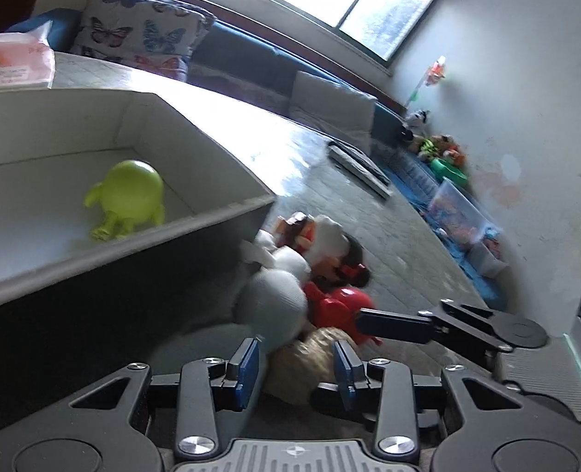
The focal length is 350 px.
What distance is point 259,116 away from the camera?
2.169 ft

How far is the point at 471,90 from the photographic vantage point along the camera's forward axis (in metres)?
2.16

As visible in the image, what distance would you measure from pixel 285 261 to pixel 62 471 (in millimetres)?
224

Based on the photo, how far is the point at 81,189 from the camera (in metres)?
0.25

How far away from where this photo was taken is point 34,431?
0.05 m

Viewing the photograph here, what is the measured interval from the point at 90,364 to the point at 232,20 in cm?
227.0

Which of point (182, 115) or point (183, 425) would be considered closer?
point (183, 425)

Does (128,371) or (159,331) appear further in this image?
(159,331)

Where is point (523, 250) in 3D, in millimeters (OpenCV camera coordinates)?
(1399, 59, 1722)

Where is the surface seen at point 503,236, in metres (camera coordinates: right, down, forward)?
(1.328, -0.021, 1.851)

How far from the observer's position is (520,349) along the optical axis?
168 millimetres

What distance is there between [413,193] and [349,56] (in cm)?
137.9

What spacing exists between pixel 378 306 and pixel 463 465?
31.9 cm

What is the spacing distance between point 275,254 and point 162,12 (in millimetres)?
1598

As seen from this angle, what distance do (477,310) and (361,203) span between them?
37.0 cm

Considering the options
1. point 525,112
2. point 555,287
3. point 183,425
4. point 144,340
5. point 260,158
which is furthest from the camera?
point 525,112

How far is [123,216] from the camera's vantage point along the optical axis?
0.22 metres

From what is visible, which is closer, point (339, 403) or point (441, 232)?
point (339, 403)

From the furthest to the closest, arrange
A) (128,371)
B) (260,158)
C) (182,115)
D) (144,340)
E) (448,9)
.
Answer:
(448,9) → (260,158) → (182,115) → (144,340) → (128,371)

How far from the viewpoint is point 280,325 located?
208mm

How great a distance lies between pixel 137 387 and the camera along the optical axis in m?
0.08

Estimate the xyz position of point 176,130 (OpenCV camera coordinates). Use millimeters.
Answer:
(-108, -102, 305)

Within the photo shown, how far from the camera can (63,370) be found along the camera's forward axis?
148 mm
